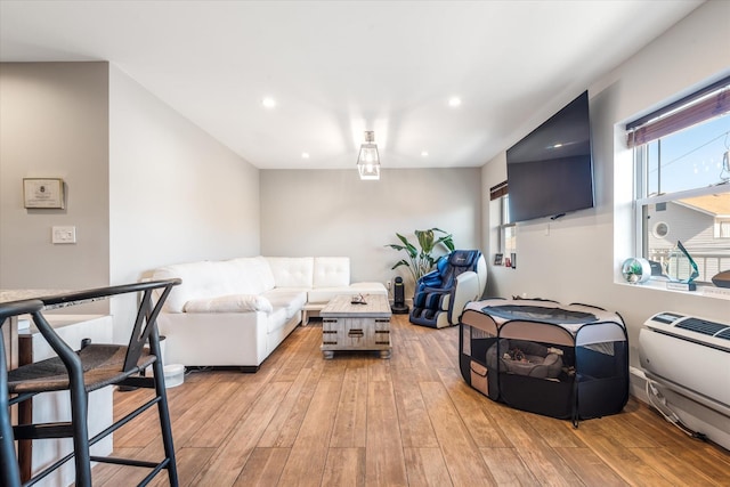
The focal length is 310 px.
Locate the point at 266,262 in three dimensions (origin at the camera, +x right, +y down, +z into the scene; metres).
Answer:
(-1.51, 0.30, 4.77)

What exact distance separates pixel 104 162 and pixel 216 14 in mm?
1368

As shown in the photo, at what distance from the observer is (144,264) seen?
2621 mm

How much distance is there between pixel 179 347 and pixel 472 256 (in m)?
3.69

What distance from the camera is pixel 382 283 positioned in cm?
538

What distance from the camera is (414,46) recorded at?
207 centimetres

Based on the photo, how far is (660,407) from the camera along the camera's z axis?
1.92 meters

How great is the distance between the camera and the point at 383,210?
5379 mm

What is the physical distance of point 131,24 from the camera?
1865mm

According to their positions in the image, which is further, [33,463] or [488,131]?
[488,131]

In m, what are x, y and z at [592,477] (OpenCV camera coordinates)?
(1.05, 1.08, 1.44)

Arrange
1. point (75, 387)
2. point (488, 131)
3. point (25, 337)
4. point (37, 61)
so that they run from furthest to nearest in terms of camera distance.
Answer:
point (488, 131) → point (37, 61) → point (25, 337) → point (75, 387)

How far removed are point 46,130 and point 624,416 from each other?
14.3 feet

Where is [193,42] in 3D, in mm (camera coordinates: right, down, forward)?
(-1113, -1302, 2025)

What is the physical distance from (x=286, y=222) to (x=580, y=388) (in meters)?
4.58

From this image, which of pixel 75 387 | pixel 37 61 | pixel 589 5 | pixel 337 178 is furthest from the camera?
pixel 337 178

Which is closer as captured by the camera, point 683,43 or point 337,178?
point 683,43

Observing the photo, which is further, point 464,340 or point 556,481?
point 464,340

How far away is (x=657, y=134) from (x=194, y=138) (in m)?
4.04

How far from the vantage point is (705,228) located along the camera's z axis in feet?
6.26

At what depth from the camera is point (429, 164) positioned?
16.9 ft

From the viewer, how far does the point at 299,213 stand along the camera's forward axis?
5.40 m

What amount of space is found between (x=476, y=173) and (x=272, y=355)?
4.28 meters
